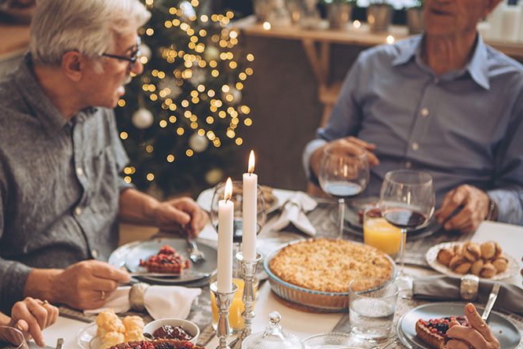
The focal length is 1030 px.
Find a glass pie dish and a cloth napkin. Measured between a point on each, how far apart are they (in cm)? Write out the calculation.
Glass pie dish: pixel (310, 294), depth ≈ 182.9 cm
Cloth napkin: pixel (153, 301), depth ≈ 183.6 cm
Offset in the image plane ≈ 28.1 cm
Depth offset = 183.6 - 182.9 = 0.7 cm
Distance = sqrt(offset in the image plane^2 + depth offset^2) = sqrt(28.1^2 + 0.7^2) = 28.1 cm
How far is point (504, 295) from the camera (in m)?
1.837
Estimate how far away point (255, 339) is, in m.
1.601
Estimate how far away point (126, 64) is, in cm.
216.4
